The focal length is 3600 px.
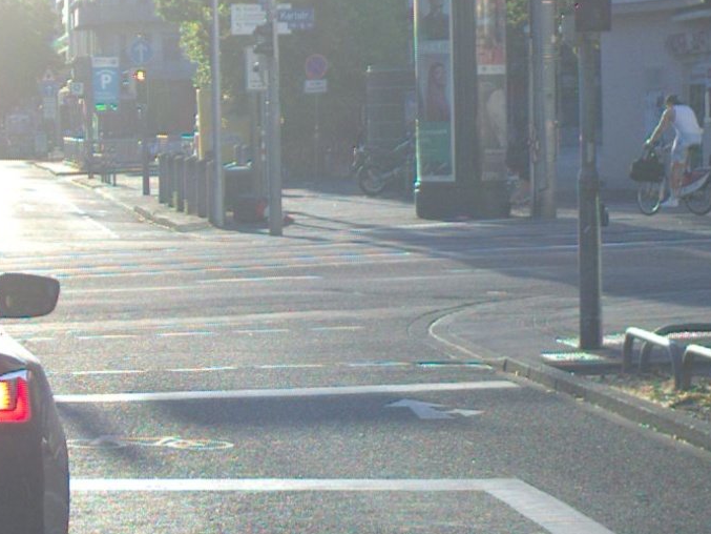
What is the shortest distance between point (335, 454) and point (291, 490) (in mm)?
1975

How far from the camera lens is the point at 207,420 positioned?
19545 mm

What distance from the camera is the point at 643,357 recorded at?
80.1 feet

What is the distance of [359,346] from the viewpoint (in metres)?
26.7

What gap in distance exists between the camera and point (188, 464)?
1681 cm

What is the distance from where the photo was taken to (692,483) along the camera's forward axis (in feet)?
54.0

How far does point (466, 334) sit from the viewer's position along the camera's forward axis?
28226mm

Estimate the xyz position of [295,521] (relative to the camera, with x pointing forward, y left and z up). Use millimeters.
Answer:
(14665, 245, -1031)

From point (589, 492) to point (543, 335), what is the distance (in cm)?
1154

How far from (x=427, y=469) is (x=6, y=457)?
28.5ft

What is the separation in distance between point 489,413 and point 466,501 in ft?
16.2

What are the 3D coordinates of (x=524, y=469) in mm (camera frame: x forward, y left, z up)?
(17180, -804, -953)

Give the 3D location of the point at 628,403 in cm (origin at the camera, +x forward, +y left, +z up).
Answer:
(2137, -161, -80)

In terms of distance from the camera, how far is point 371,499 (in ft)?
51.5

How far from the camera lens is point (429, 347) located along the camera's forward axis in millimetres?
26806

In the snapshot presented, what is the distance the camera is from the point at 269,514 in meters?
14.9

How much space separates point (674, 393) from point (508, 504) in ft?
20.0
